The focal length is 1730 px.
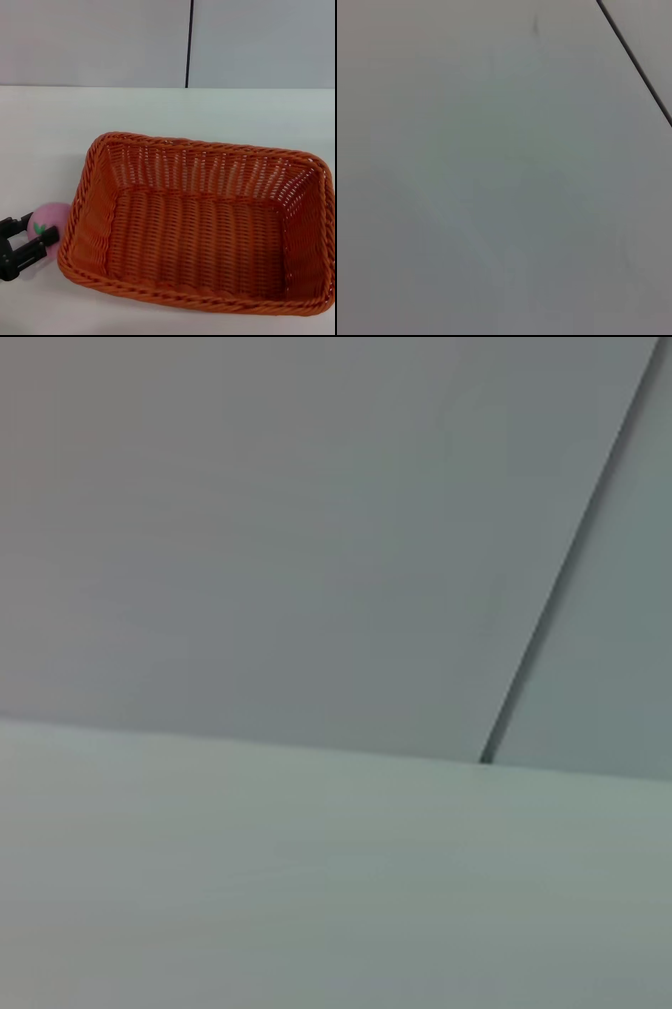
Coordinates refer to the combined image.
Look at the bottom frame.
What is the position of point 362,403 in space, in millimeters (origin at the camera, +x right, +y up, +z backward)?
(8, 77, -503)

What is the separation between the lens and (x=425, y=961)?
0.465 meters

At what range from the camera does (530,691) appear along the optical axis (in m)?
0.583

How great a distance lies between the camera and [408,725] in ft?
1.880

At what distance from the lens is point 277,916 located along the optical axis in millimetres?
462

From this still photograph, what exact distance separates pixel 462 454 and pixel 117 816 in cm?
14.9

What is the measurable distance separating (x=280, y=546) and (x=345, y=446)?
35 millimetres

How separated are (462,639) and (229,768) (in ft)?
0.287

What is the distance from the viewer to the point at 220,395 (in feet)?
1.594

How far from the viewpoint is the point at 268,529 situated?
51.3cm

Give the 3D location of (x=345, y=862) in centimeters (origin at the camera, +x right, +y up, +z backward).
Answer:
(0.3, -5.5, -50.3)

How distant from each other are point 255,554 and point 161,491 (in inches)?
1.42

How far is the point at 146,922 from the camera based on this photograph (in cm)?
43.9

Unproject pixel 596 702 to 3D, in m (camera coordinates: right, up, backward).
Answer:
(0.090, -0.010, -0.596)

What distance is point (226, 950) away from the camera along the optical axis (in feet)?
1.434

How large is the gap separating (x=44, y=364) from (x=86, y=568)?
0.201ft

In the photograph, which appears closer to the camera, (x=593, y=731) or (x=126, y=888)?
(x=126, y=888)

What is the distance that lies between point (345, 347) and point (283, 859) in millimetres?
145

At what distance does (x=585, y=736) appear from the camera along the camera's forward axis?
60.3 centimetres
